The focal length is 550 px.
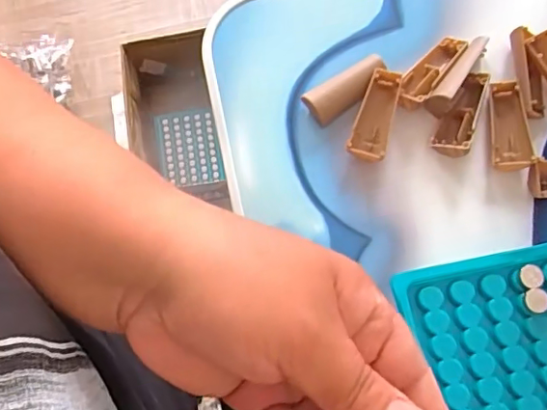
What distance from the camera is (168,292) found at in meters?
0.18

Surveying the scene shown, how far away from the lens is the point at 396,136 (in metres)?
0.30

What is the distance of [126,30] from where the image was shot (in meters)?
0.93

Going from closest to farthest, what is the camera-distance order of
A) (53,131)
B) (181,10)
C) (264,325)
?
(264,325) → (53,131) → (181,10)

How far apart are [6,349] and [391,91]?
0.738ft

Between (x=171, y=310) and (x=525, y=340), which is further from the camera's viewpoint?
(x=525, y=340)

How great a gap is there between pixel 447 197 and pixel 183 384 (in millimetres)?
173

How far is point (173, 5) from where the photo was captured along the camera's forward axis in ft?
3.07

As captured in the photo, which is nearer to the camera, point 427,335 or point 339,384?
point 339,384

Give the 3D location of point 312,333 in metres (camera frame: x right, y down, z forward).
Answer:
(0.012, 0.041, 0.178)

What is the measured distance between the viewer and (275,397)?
8.51 inches

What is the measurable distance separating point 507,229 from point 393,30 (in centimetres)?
13.2

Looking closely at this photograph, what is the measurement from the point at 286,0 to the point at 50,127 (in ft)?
0.60

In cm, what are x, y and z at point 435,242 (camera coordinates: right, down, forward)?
(8.6, 2.0, 29.2)

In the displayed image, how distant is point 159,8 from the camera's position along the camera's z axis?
0.93 metres

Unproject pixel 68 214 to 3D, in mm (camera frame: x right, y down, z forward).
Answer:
(-70, 3, 188)

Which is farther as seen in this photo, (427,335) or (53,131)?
(427,335)

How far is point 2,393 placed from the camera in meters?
0.16

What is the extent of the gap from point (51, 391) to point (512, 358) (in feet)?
0.67

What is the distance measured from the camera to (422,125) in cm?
30.6

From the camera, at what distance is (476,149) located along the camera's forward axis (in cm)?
30.5

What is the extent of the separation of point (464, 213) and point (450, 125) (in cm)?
5.0

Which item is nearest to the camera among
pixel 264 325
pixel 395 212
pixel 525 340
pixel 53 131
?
pixel 264 325
